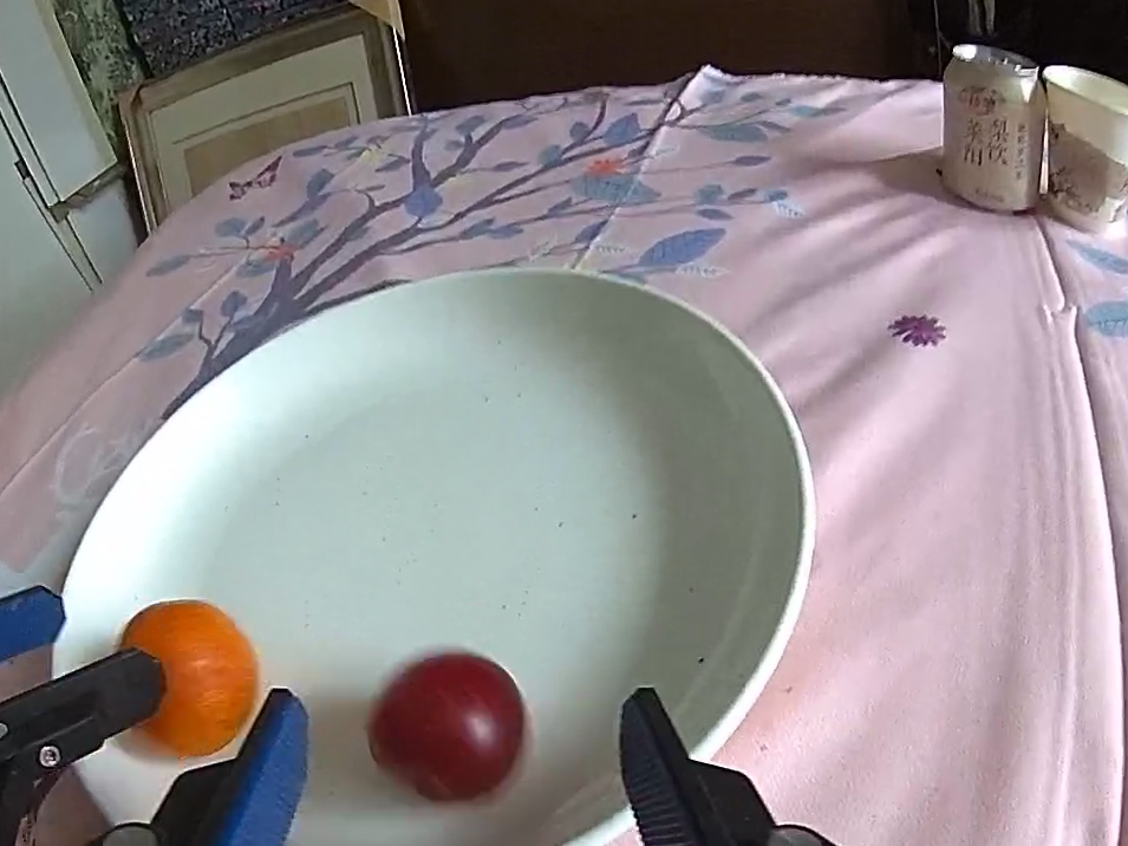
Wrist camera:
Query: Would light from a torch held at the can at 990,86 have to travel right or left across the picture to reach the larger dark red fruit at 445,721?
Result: Left
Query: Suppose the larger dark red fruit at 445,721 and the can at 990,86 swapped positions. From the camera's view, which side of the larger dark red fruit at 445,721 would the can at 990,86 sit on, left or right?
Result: Left
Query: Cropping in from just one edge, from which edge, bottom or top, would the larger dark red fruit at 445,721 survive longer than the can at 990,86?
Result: Top
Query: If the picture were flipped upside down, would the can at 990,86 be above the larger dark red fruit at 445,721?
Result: No
